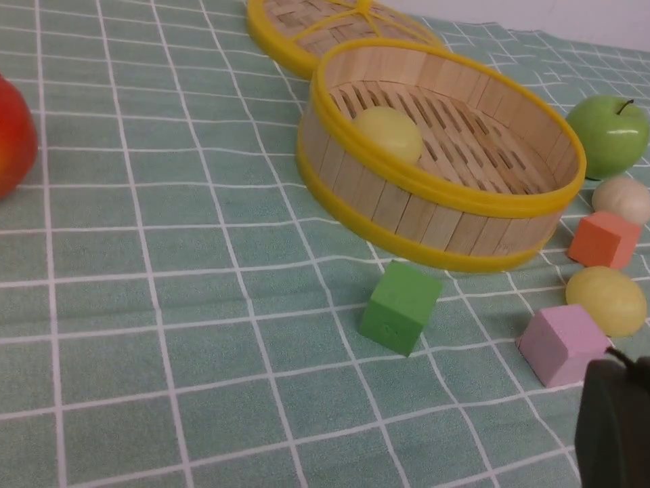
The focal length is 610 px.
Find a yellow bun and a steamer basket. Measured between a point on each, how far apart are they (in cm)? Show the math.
Yellow bun: at (602, 289), depth ~ 40.7 cm
Steamer basket: at (460, 212), depth ~ 39.0 cm
Offset in the image plane ~ 10.8 cm
Depth offset = 40.7 - 39.0 = 1.7 cm
Straight-line distance = sqrt(offset in the image plane**2 + depth offset**2) = sqrt(10.8**2 + 1.7**2) = 10.9 cm
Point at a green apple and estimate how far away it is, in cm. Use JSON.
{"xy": [608, 120], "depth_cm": 54.1}
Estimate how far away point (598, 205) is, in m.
0.527
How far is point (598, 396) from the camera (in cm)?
10.4
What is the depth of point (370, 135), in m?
0.409
